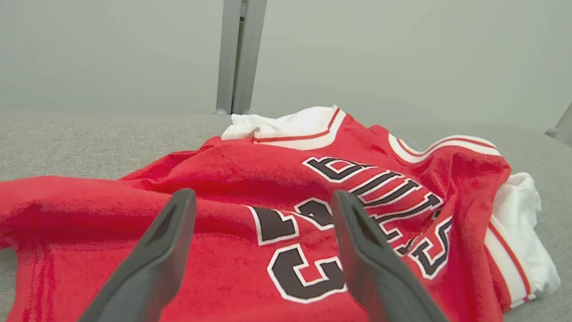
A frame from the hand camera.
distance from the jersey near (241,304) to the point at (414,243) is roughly 128 mm
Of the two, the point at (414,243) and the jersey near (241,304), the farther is the point at (414,243).
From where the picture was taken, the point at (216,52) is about 663 mm away.
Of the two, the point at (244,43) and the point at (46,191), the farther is the point at (244,43).
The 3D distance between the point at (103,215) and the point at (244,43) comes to 562 mm.
